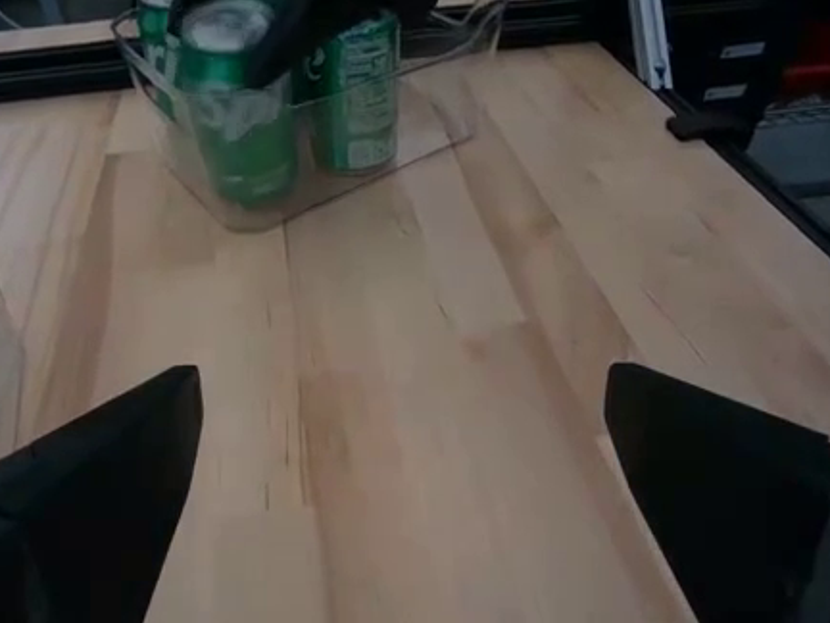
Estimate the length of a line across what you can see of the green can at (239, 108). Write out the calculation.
Real span ≈ 12.4 cm
Endpoints: (213, 0), (263, 205)
Span in the image = √((263 − 213)² + (205 − 0)²) = 211 px
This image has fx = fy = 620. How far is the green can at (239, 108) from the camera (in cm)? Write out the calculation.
Depth = focal length × real span / span in the image = 620 × 12.4 / 211 = 36.4 cm
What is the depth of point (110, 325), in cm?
36.9
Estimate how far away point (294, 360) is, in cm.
34.4
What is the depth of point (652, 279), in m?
0.376
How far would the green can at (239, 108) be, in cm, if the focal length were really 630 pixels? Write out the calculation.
Depth = focal length × real span / span in the image = 630 × 12.4 / 211 = 37.0 cm
